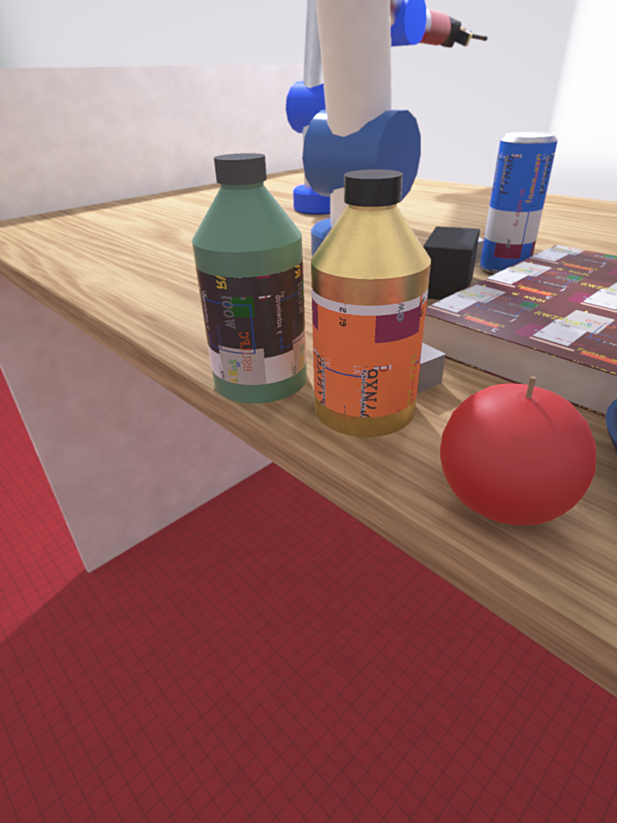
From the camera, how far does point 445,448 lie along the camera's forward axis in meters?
0.24

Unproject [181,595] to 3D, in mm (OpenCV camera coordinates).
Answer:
(-307, 447, 1208)

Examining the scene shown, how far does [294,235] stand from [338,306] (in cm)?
6.7

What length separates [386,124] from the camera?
0.50 metres

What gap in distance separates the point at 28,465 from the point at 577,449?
5.828 feet

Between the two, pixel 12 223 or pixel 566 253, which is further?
pixel 12 223

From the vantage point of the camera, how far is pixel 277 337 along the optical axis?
1.056 ft

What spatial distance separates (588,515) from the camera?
9.81 inches

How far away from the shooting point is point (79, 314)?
1.667 feet

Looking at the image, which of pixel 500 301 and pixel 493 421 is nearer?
pixel 493 421

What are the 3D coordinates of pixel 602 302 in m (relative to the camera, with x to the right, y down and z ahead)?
(0.234, -0.087, 0.397)

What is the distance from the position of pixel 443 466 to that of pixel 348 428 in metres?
0.08

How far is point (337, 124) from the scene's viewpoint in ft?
1.72

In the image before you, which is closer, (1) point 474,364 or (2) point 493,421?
(2) point 493,421

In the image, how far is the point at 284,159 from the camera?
1.21m

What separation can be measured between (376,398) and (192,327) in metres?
0.23

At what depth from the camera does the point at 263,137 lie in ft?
3.75
